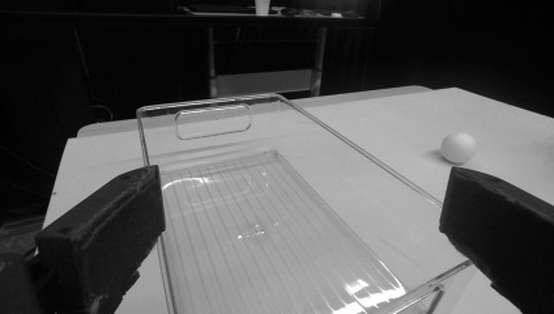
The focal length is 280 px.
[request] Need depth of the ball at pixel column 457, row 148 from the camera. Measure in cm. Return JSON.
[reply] {"estimate_cm": 35.6}
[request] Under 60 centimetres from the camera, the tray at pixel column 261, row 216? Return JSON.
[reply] {"estimate": true}
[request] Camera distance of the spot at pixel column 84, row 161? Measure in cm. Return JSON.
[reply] {"estimate_cm": 34.1}
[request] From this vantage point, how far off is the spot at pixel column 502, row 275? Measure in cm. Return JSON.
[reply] {"estimate_cm": 6.8}
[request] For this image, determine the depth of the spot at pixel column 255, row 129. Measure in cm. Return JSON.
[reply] {"estimate_cm": 43.6}
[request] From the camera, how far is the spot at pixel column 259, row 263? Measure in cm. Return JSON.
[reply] {"estimate_cm": 22.5}
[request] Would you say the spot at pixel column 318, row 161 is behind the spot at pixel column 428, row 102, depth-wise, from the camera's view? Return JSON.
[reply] {"estimate": false}
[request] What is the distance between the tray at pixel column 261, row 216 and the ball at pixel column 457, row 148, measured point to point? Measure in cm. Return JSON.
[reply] {"estimate_cm": 26.6}
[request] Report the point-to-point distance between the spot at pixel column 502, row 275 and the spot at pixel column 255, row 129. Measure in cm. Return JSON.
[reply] {"estimate_cm": 38.5}
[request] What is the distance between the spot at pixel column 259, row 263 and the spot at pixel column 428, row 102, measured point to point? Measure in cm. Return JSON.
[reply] {"estimate_cm": 52.4}
